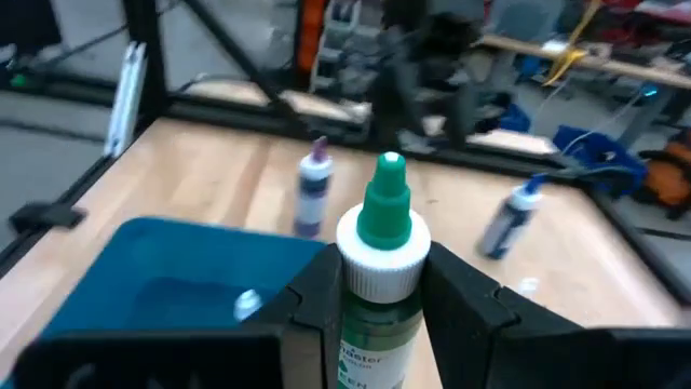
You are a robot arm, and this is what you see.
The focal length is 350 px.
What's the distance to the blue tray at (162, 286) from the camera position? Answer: about 32.0 cm
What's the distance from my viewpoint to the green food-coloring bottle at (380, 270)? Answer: about 9.0 cm
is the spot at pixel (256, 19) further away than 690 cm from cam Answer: no
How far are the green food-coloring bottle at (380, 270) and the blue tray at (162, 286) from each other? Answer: about 29.8 cm
